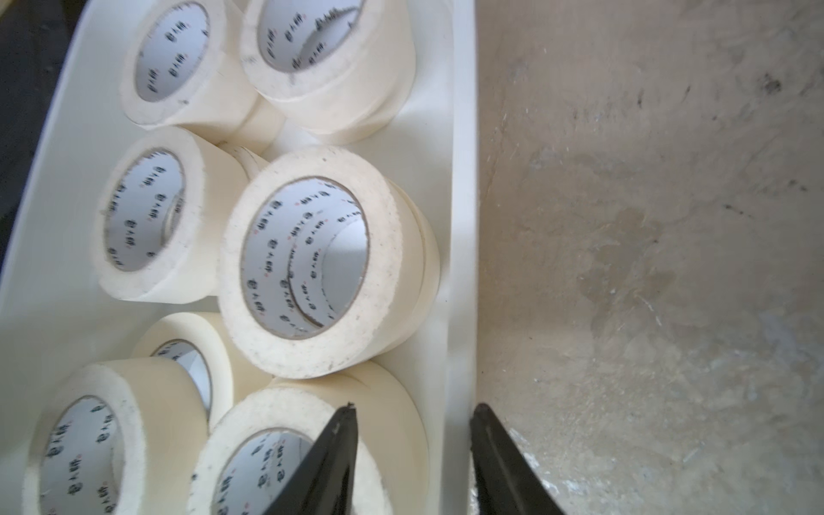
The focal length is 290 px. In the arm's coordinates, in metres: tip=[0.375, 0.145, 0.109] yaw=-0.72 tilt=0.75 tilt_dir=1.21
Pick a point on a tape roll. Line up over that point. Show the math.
Tape roll: at (330, 267)
Going straight down, the gripper lands at: (459, 376)
Error right in the picture ≈ -0.101 m
Error up in the picture ≈ 0.073 m
Picture right, in the arm's axes = (cos(yaw), sin(yaw)) = (cos(-0.72), sin(-0.72)) = (0.752, -0.659)
Picture up, in the arm's axes = (-sin(yaw), cos(yaw)) = (0.659, 0.752)
Move = error right × picture right + error up × picture up = -0.101 × (0.752, -0.659) + 0.073 × (0.659, 0.752) = (-0.028, 0.121) m
Goal = tip + move = (0.375, 0.145) + (-0.028, 0.121) = (0.347, 0.266) m
Distance to move = √((-0.028)² + 0.121²) = 0.124 m
Lined up already (within 0.02 m)? 0.124 ≥ 0.02, so no
